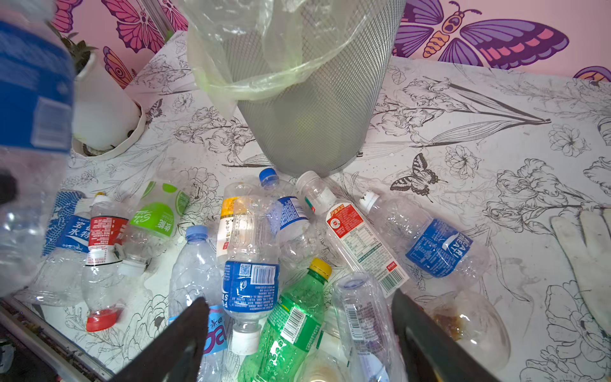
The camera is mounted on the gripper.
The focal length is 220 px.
1. hey, quick one: which side does the dark blue label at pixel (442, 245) need to scoot toward to be centred horizontally in the picture?
left
2. Can you say whether the green bottle must move left to come in line with the gripper, which is not moving?
no
3. Is 5.9 centimeters forward too far, in the sense that the gripper's fingertips would go past the dark blue label?
no
4. quick one: in the image, would the dark blue label go down or up to get to the green bottle?
down
